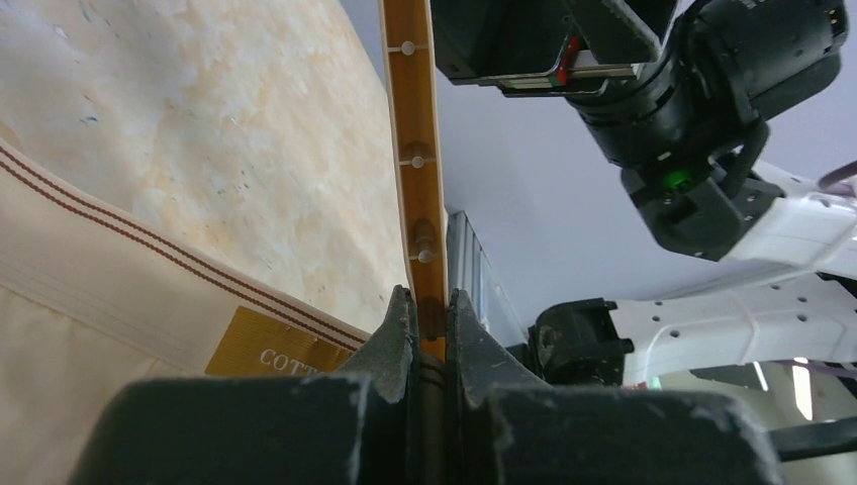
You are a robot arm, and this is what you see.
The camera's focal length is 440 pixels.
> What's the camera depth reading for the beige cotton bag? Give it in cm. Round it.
Estimated at 20 cm.
